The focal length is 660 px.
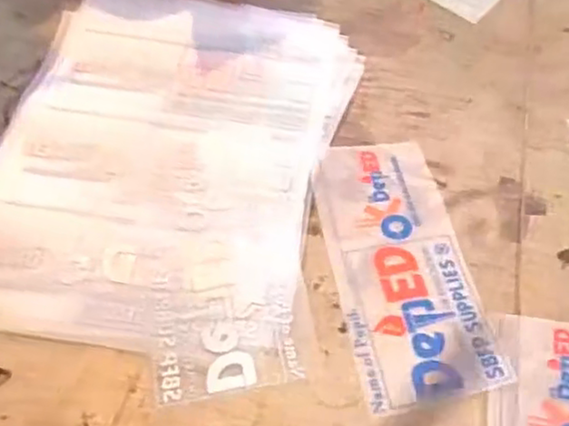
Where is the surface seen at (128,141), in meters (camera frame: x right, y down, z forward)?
(-0.131, -0.061, 0.570)

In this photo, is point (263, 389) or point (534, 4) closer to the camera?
point (263, 389)

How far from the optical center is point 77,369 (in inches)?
18.10

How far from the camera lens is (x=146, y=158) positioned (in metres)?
0.560

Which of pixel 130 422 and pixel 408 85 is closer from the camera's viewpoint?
pixel 130 422

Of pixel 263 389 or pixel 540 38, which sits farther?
pixel 540 38

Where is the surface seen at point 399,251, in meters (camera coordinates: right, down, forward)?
(0.091, 0.030, 0.510)

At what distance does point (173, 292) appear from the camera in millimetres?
486

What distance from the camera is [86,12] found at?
66.9 cm

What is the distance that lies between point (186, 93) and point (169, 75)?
2.9 centimetres

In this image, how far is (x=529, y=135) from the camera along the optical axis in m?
0.569

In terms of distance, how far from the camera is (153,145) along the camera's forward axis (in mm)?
568

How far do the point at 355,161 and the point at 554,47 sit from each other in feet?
0.790

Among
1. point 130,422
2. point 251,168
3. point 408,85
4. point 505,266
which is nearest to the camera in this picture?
point 130,422

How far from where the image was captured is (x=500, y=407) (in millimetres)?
418

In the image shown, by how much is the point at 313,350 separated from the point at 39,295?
7.89 inches

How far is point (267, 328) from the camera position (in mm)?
466

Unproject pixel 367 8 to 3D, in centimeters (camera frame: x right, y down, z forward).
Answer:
(8.5, -21.1, 66.7)

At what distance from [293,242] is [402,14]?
29.3cm

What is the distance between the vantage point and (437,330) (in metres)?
0.465

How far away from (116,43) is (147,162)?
0.153 m

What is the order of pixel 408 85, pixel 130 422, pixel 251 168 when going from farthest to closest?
1. pixel 408 85
2. pixel 251 168
3. pixel 130 422

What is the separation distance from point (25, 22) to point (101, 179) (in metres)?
0.222
